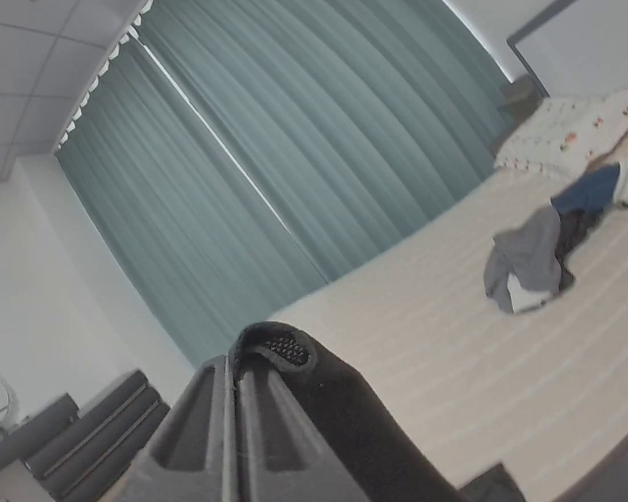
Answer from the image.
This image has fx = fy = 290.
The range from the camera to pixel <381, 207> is 1.88 m.
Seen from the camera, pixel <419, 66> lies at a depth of 1.56 m.
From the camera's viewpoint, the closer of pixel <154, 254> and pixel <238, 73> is pixel <238, 73>.
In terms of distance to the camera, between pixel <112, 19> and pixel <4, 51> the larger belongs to pixel <112, 19>.
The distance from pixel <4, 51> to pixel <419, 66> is 2.75 m.
